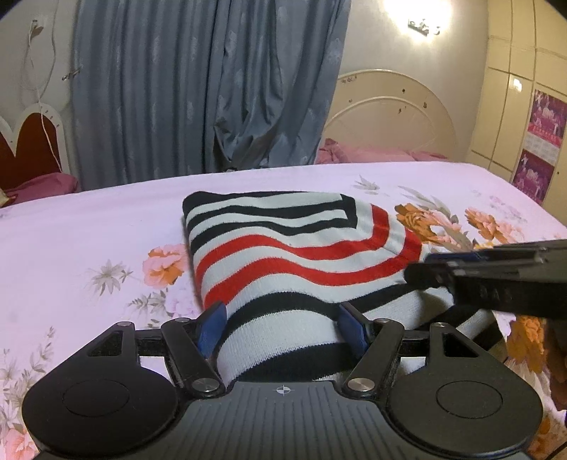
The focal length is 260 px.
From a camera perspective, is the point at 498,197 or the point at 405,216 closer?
the point at 405,216

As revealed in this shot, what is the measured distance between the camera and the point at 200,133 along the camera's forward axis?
49.10 inches

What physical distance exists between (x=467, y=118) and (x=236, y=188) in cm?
236.6

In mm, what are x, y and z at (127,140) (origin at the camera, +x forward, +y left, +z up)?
(1094, 789, 524)

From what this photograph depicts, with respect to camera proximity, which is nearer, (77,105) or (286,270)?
(286,270)

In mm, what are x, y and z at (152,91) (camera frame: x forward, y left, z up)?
(1015, 635, 744)

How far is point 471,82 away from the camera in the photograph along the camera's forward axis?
1.518 m

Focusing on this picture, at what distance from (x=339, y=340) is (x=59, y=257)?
30.5 cm

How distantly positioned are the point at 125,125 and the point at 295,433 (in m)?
1.431

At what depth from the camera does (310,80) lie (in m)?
1.216

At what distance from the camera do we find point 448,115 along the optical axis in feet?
5.463

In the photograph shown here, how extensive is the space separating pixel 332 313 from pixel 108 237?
0.263m

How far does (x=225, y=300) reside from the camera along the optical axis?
0.167 m

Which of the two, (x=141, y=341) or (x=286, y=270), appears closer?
(x=141, y=341)

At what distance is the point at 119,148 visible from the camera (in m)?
1.117

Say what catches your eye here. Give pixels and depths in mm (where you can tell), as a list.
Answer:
- cream headboard (390, 106): 1524 mm
- floral bedsheet (89, 226): 277 mm
- small striped knit garment (291, 248)

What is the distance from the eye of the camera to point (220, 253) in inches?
8.05

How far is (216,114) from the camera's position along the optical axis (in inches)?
46.79
